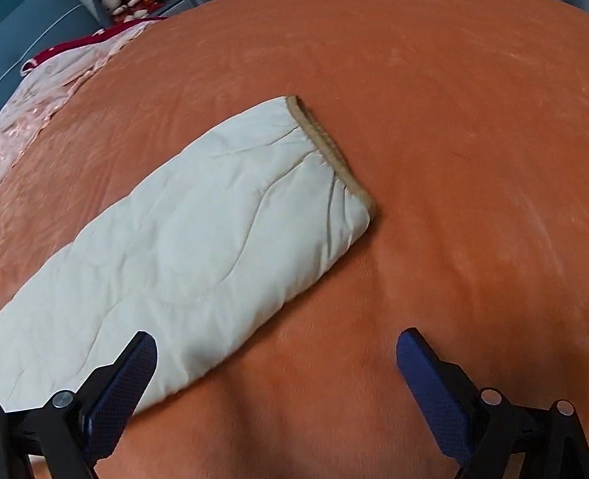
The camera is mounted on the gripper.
From this vantage point, how far off is point (317, 193) in cm? 13.7 cm.
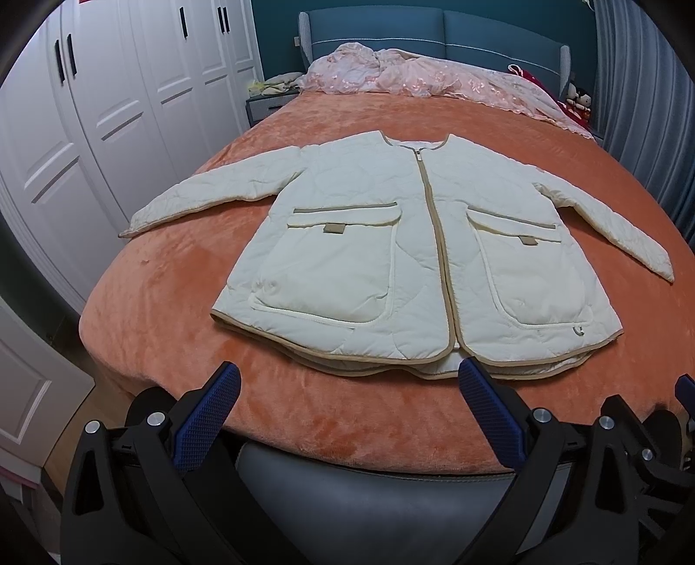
From this vantage point, how far off is point (339, 508) in cm? 17.6 cm.
